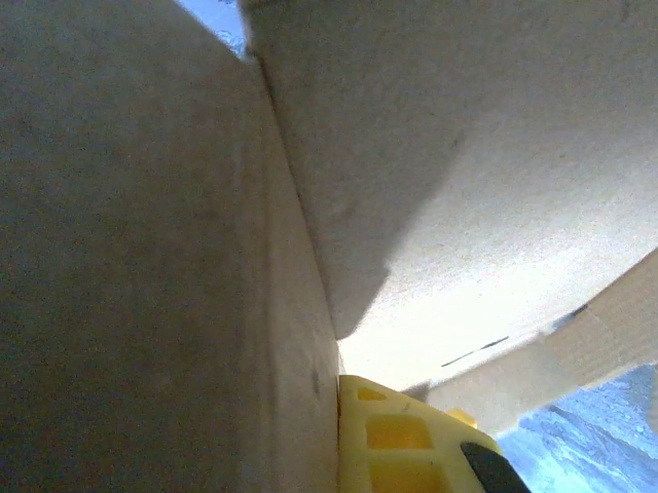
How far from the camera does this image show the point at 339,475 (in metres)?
0.061

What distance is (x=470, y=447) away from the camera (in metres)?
0.062

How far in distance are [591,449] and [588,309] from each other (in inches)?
5.59

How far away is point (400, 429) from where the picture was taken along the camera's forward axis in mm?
72

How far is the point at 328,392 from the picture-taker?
2.85 inches

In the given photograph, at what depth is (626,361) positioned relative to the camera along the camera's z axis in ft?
0.685

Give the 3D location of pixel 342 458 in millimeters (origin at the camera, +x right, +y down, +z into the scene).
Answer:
(2, 33, 62)

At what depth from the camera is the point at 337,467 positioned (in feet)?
0.201

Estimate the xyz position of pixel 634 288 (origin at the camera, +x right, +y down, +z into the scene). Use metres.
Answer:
(0.137, 0.019, 0.179)

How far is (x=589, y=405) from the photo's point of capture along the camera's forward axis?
0.263 meters

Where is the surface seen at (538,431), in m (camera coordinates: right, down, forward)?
(0.185, 0.165, 0.353)

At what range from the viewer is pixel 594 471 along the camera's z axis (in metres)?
0.297

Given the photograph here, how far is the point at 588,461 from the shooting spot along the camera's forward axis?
0.297 meters
